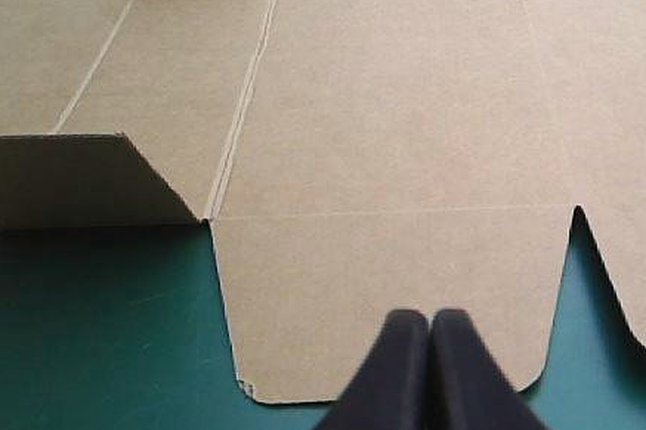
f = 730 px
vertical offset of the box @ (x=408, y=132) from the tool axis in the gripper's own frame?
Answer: down 5.6 cm
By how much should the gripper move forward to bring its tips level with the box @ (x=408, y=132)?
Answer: 29.8 cm
